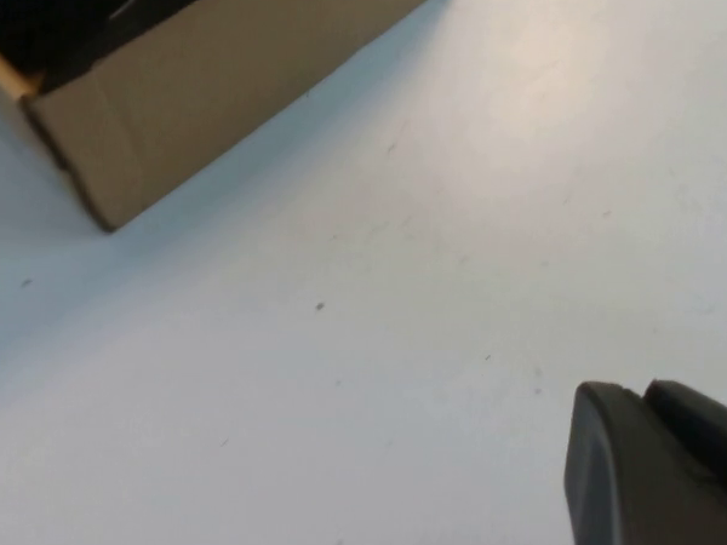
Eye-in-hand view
**Question:** depth of the spot at (x=240, y=512)
[centimetres]
**Answer:** 36.1

**Question:** Distance, the spot at (x=86, y=412) to the spot at (x=395, y=338)? [centimetres]
**Answer:** 16.7

**Question:** Tell me the distance from the viewpoint to the spot at (x=481, y=139). [centimetres]
**Answer:** 46.0

